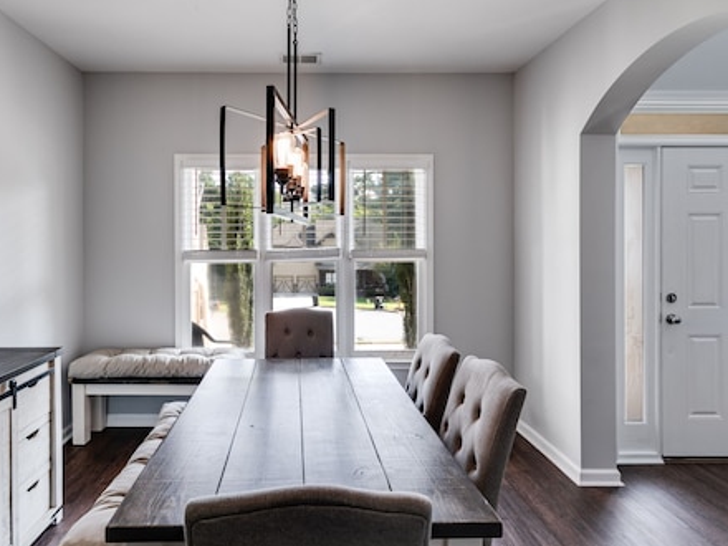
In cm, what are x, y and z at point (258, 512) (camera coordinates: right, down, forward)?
(-20, 44, 102)

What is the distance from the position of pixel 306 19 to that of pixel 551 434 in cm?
318

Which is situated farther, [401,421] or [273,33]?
[273,33]

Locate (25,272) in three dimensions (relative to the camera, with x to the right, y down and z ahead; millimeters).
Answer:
(-2114, -4, 3238)

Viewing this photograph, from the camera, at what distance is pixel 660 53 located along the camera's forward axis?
285 centimetres

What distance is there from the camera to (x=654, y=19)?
277 cm

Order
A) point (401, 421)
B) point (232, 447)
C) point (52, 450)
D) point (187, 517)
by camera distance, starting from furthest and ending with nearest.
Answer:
1. point (52, 450)
2. point (401, 421)
3. point (232, 447)
4. point (187, 517)

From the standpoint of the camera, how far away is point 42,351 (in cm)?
266

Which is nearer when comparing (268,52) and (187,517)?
(187,517)

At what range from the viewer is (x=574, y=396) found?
3.63 meters

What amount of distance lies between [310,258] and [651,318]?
8.05 ft

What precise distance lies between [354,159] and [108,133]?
198 cm

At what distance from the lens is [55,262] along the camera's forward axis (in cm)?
367

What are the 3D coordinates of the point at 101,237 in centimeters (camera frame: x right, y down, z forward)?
(-210, -28, 419)

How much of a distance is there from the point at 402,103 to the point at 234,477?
3536 mm

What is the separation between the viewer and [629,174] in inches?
155

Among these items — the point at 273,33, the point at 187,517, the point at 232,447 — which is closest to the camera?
the point at 187,517

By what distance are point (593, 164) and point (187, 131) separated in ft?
9.59

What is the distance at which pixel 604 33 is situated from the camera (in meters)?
3.21

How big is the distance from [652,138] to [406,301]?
6.84ft

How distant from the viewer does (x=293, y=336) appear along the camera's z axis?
11.4 ft

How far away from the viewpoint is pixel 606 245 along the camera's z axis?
352cm

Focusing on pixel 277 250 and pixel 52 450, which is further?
pixel 277 250
